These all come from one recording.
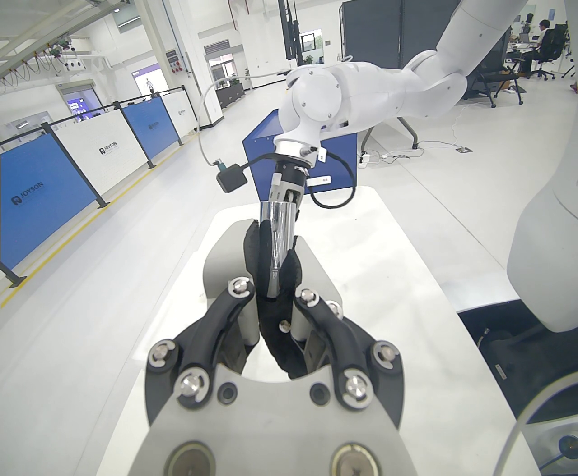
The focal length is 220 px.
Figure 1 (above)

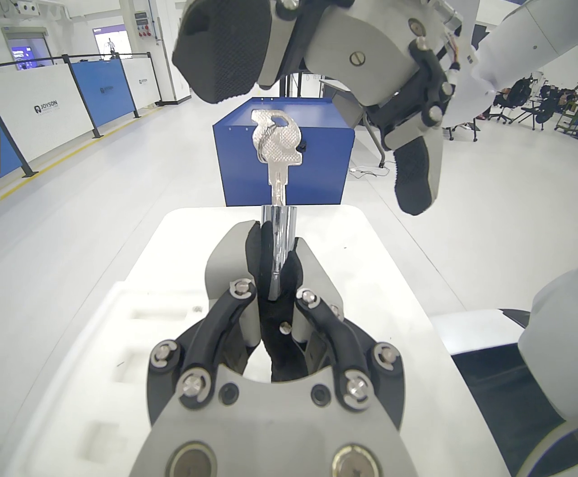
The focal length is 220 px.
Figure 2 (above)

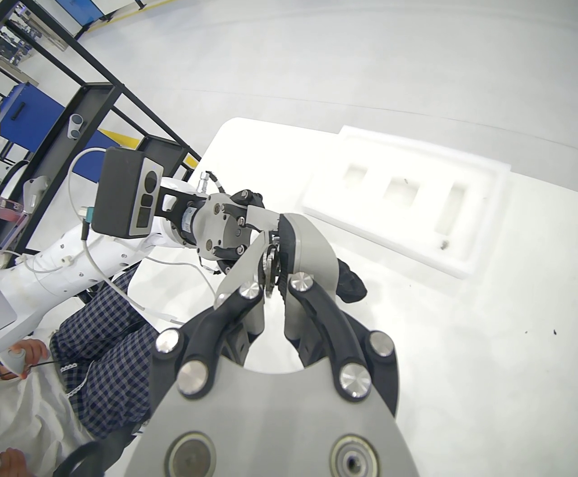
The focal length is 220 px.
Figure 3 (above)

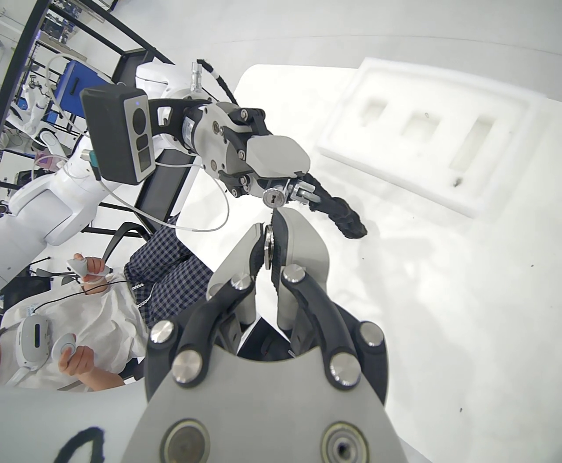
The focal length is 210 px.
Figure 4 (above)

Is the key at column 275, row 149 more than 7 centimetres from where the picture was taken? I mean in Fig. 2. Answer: Yes.
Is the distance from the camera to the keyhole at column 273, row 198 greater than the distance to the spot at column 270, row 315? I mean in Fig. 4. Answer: No.
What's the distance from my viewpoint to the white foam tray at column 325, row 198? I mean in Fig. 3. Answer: 42.7 centimetres.
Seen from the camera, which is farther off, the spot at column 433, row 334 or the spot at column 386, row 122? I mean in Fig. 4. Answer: The spot at column 386, row 122.
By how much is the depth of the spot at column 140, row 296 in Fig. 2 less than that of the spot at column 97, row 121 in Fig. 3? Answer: 31.8 centimetres.
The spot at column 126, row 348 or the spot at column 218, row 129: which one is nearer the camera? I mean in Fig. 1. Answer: The spot at column 126, row 348.
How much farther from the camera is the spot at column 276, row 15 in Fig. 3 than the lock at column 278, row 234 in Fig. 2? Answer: 171.6 centimetres.
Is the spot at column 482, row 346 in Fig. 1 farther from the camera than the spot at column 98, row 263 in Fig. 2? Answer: No.
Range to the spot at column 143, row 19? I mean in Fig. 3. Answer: 287.8 centimetres.
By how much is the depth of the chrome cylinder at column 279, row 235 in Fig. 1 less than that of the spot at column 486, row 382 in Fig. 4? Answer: 16.4 centimetres.
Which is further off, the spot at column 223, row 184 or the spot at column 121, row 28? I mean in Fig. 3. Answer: The spot at column 121, row 28.
